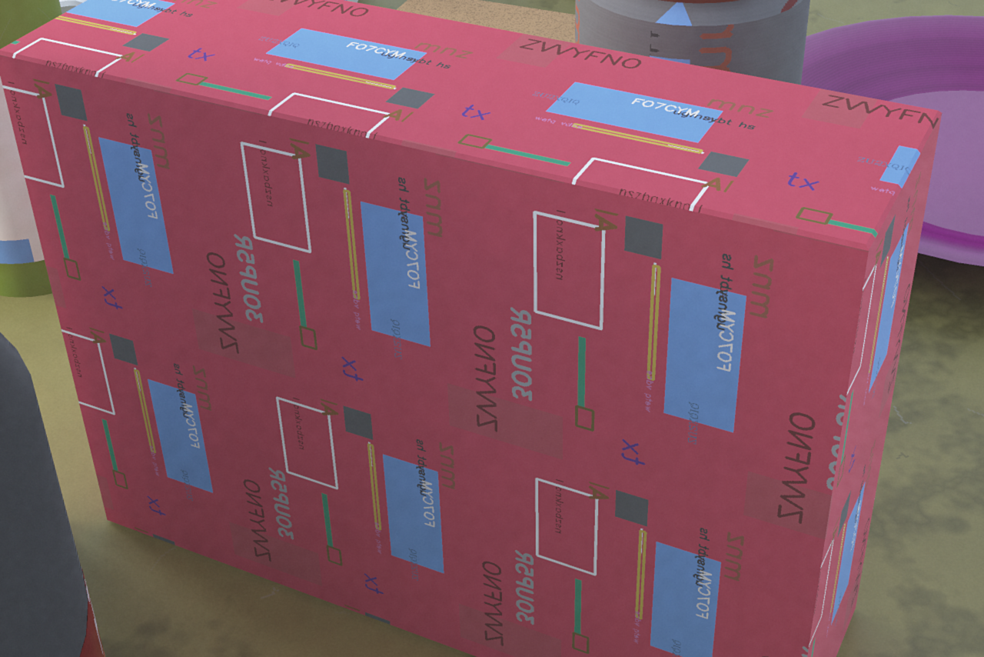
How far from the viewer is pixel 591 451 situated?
13.06 inches

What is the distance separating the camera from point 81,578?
0.205 m

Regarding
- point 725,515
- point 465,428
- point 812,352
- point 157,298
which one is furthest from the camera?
point 157,298

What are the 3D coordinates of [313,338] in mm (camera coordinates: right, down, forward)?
(-44, 3, 354)

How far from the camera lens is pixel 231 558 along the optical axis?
421 millimetres

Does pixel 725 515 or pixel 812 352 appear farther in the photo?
pixel 725 515

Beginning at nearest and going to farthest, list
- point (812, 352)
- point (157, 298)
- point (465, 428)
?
1. point (812, 352)
2. point (465, 428)
3. point (157, 298)

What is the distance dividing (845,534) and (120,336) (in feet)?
0.637

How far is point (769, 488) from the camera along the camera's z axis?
12.33 inches

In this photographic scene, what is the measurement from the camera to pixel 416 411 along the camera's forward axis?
351 mm

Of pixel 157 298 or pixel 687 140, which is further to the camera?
pixel 157 298

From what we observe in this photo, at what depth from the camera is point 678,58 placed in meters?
0.438

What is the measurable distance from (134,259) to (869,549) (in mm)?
224

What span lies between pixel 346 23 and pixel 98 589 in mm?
179

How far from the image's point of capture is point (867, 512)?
0.373m

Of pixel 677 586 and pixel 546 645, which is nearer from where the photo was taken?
pixel 677 586

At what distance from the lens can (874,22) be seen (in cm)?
67.7

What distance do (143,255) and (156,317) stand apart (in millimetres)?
19

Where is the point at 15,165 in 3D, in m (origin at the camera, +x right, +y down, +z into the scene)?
(-0.168, -0.057, 0.511)

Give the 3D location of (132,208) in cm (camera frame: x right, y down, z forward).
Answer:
(-8.9, -3.0, 35.9)

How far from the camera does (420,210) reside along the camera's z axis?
12.44 inches

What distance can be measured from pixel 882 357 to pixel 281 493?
0.164 meters

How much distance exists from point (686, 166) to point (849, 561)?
0.406 feet
